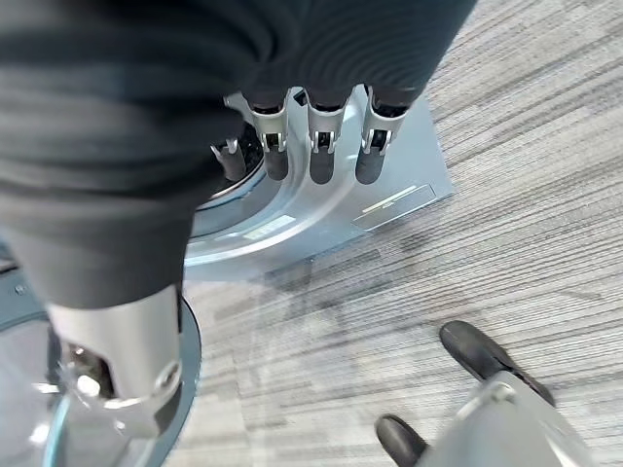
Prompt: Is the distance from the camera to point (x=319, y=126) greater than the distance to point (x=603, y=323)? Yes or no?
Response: No

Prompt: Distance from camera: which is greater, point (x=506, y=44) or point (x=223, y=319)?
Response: Point (x=223, y=319)

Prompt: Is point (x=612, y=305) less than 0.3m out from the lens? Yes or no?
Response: No

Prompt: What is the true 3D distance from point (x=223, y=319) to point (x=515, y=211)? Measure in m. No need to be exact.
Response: 0.73m

